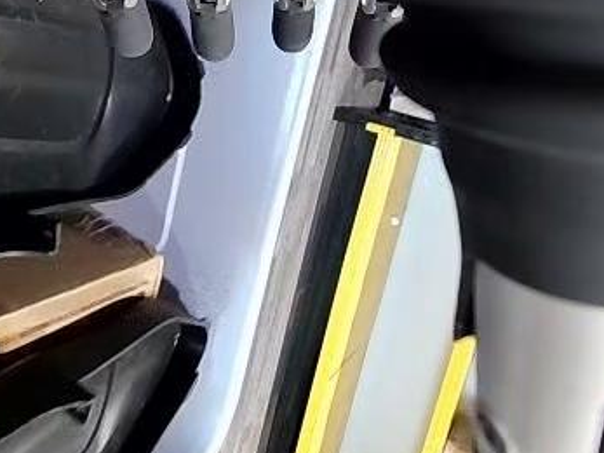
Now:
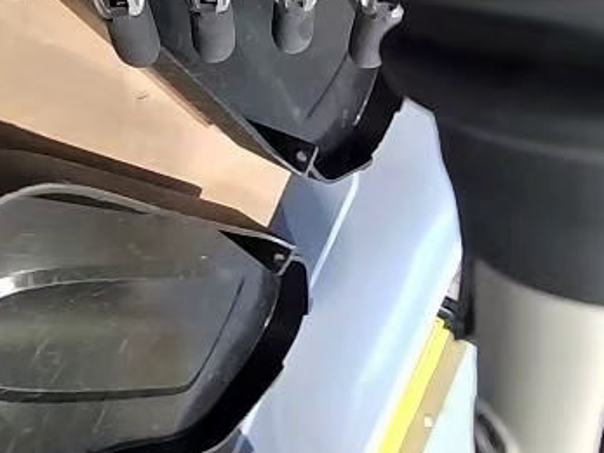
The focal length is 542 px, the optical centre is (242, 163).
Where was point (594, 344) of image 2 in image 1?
on the gripper
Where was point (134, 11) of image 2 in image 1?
moved
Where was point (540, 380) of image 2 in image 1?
on the gripper
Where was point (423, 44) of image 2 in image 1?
on the gripper
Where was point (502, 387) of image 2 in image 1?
on the gripper
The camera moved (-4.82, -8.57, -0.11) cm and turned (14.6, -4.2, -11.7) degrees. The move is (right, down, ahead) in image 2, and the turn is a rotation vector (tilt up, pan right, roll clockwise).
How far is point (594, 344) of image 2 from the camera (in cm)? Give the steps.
Same point in image 1: it moves with the camera, so can't triangulate
Depth by eye: about 6.0 cm
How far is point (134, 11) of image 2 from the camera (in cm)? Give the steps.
Same point in image 1: it moved, so can't triangulate
Depth by eye: about 16.1 cm
